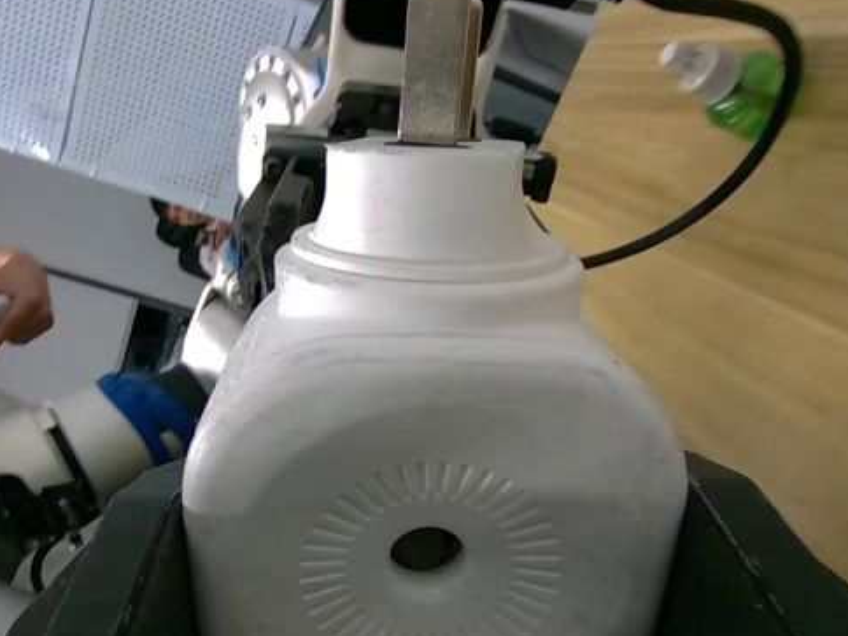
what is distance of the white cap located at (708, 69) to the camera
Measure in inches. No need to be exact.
About 15in
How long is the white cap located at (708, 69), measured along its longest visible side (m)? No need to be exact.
About 0.04m
